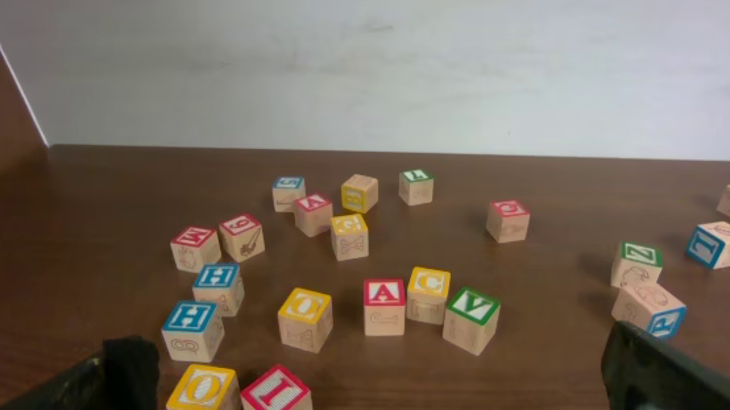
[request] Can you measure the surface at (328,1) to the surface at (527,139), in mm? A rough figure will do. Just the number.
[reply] 324
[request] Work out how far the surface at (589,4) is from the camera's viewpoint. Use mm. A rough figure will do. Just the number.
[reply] 508
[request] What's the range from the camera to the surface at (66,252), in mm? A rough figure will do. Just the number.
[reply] 423
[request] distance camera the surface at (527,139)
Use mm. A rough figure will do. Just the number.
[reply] 598
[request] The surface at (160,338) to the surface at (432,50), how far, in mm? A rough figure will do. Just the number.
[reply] 447
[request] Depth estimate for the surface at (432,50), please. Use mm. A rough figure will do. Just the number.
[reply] 550
